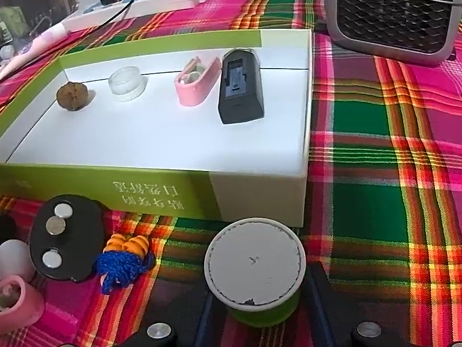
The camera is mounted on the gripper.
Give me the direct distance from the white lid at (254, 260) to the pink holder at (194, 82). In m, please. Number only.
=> 0.143
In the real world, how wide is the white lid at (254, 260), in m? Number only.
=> 0.034
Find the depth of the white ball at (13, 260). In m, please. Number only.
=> 0.122
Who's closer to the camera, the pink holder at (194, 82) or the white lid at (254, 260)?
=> white lid
